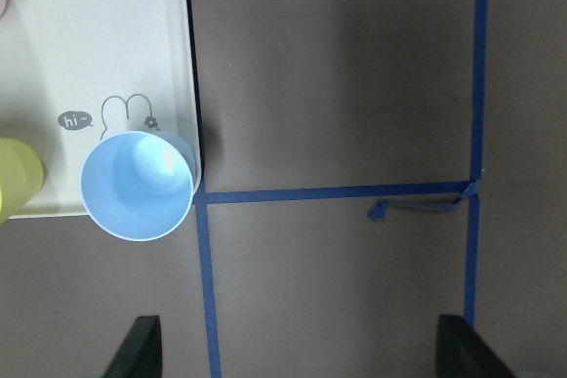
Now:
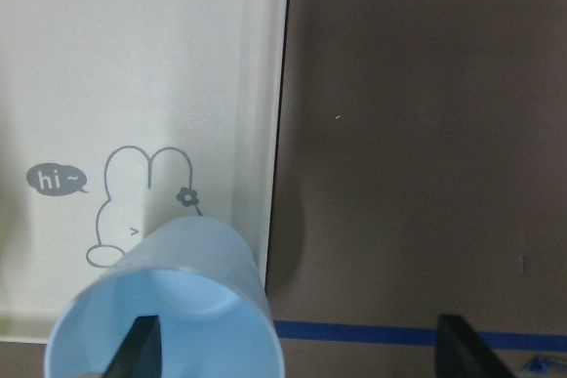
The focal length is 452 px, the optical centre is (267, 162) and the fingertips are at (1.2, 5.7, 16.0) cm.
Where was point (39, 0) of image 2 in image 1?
[52, 19]
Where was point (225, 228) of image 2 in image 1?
[173, 134]
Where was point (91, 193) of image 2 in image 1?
[95, 126]
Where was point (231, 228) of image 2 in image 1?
[178, 136]
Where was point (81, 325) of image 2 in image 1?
[97, 184]
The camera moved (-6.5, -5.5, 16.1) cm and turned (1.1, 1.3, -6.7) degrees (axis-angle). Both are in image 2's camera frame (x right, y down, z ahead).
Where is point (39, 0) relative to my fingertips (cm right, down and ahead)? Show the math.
Same point in image 1: (52, 19)
Lens distortion: small
Corrected for the turn = (52, 19) rotated by (-1.1, -1.3, 6.7) degrees = (59, 2)
Shift in x = 59 - 39 = 20 px
Pixels from centre = 59 - 267 = -208 px
Depth = (focal length * move right - pixels from centre * move ahead) / shift = (452 * (-6.5) - (-208) * 16.1) / 20 = (-2938 - (-3348.8)) / 20 = 410.8 / 20 = 20.5 cm
Right of the camera = (x - centre x) * depth / focal length = (39 - 267) * 20.5 / 452 = -10.3 cm
Down from the camera = (y - centre y) * depth / focal length = (0 - 162) * 20.5 / 452 = -7.3 cm
Offset = (right, down, depth) - fingertips = (-10.3, -7.3, 20.5) - (1.2, 5.7, 16.0) = (-11.5, -13.0, 4.5) cm
Would the fingertips close on that exact spot? no
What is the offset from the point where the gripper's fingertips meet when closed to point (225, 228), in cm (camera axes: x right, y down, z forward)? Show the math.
Same point in image 1: (173, 134)
Lens distortion: small
Corrected for the turn = (173, 134) rotated by (-1.1, -1.3, 6.7) degrees = (166, 131)
Shift in y = 131 - 228 = -97 px
Pixels from centre = 131 - 162 = -31 px
Depth = (focal length * move down - pixels from centre * move ahead) / shift = (452 * (-5.5) - (-31) * 16.1) / (-97) = (-2486 - (-499.1)) / (-97) = -1986.9 / (-97) = 20.5 cm
Right of the camera = (x - centre x) * depth / focal length = (225 - 267) * 20.5 / 452 = -1.9 cm
Down from the camera = (y - centre y) * depth / focal length = (228 - 162) * 20.5 / 452 = 3.0 cm
Offset = (right, down, depth) - fingertips = (-1.9, 3.0, 20.5) - (1.2, 5.7, 16.0) = (-3.1, -2.7, 4.5) cm
Would the fingertips close on that exact spot? no
